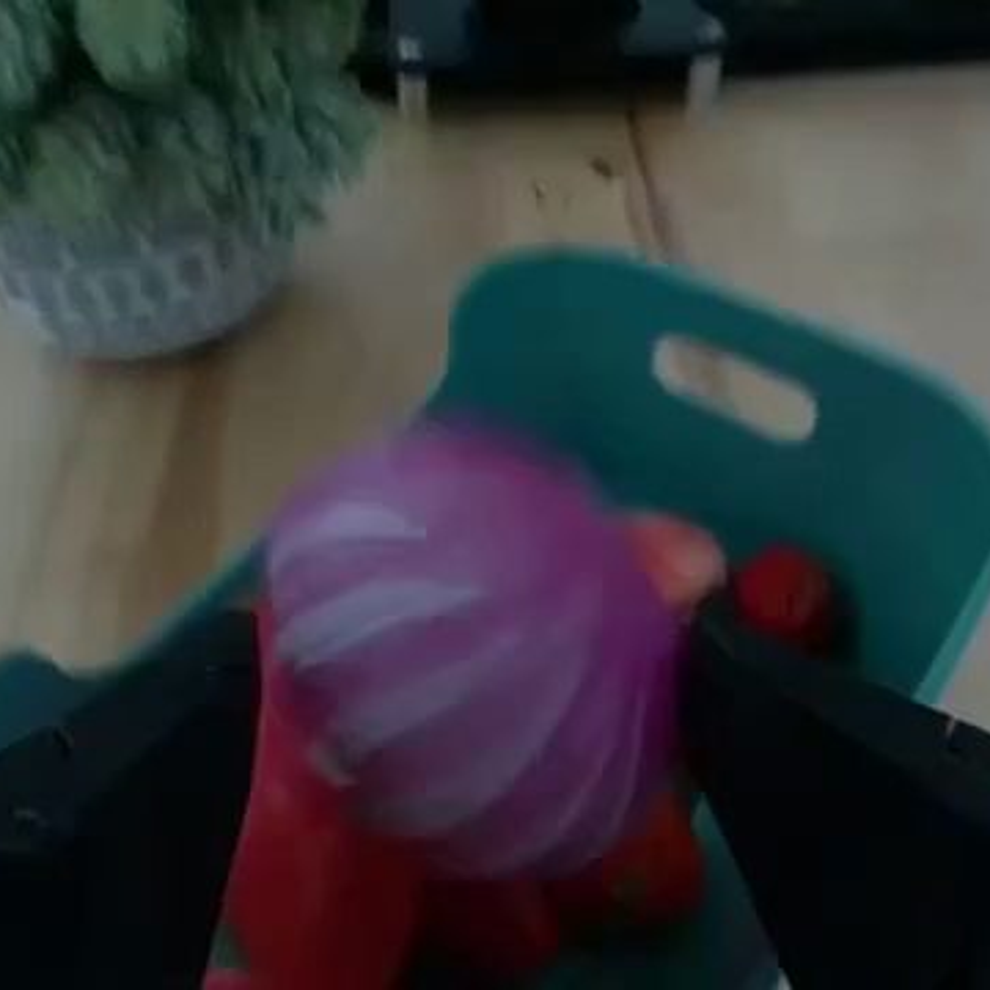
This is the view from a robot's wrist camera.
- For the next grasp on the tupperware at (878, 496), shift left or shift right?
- Right, no doubt.
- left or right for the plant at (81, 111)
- Going by the photo, left.
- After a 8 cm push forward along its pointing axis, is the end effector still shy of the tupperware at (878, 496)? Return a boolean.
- False
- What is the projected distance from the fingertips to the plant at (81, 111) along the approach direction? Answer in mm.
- 98 mm in the pointing direction.
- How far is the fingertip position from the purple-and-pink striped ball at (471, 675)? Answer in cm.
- That's about 1.5 cm.
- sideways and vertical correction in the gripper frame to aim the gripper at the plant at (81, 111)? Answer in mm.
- Shift 72 mm to the left and 69 mm up.
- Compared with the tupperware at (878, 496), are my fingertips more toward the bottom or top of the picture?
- The fingertips are nearer the bottom of the picture than the tupperware at (878, 496).
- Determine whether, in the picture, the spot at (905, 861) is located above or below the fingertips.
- In the picture, the spot at (905, 861) is below the fingertips.
